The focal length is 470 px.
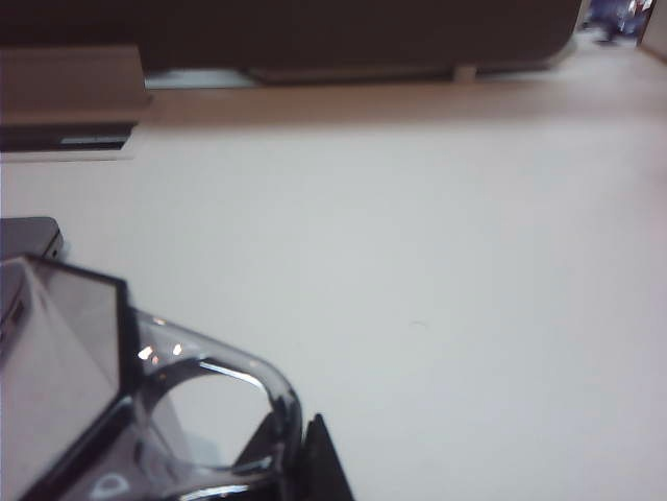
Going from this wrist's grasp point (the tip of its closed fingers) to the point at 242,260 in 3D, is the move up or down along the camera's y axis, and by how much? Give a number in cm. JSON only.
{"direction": "up", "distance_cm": 3.1}

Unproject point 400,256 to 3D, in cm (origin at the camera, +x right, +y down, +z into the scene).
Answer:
(3.6, 0.4, 27.9)

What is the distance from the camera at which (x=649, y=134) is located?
0.406 m

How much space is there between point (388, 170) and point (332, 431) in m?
0.216

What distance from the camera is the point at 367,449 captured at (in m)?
0.185

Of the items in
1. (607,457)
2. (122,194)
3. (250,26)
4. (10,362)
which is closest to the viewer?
(607,457)

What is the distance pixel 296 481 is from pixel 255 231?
0.229 meters

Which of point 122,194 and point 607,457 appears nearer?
point 607,457

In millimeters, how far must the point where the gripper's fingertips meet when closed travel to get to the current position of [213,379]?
128

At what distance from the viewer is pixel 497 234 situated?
295 millimetres

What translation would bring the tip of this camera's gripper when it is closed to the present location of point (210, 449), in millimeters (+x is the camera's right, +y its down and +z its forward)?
(-42, 41, 91)

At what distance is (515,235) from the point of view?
0.294 metres

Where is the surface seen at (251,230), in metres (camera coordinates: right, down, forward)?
(-0.055, -0.012, 0.299)

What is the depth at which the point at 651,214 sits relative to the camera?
0.312 m

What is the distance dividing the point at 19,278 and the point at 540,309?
0.868 feet

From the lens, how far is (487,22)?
17.95 inches

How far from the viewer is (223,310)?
24.4 cm

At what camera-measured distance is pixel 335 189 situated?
337 millimetres

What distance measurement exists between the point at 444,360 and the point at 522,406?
0.037 metres

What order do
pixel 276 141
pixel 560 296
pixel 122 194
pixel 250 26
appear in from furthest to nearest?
pixel 250 26, pixel 276 141, pixel 122 194, pixel 560 296

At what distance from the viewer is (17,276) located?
0.786 ft

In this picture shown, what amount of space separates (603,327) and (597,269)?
45mm

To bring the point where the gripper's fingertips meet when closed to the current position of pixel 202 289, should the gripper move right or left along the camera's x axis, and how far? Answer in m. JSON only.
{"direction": "left", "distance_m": 0.065}

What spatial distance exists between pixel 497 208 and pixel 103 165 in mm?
293

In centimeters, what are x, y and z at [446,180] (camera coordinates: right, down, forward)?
(7.9, -5.1, 34.8)

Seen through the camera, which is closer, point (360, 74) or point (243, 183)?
point (243, 183)

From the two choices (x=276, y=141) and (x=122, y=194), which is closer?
(x=122, y=194)
